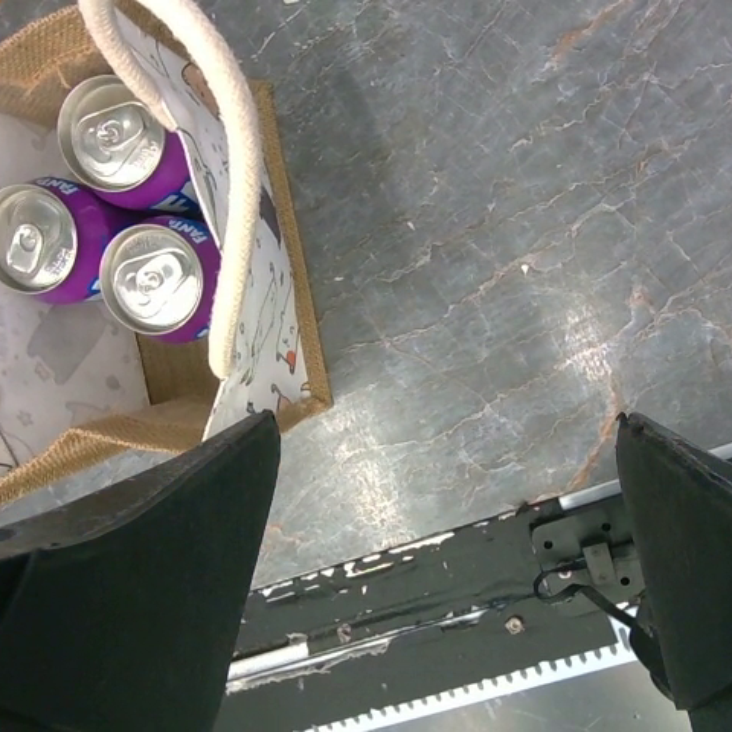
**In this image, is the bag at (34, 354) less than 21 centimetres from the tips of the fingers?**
no

